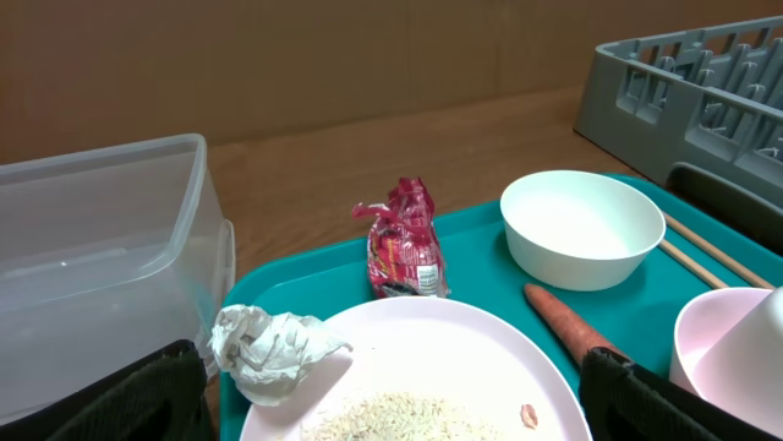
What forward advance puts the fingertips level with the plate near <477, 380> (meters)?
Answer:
0.107 meters
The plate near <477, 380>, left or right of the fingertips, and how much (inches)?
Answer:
2.1 inches to the right
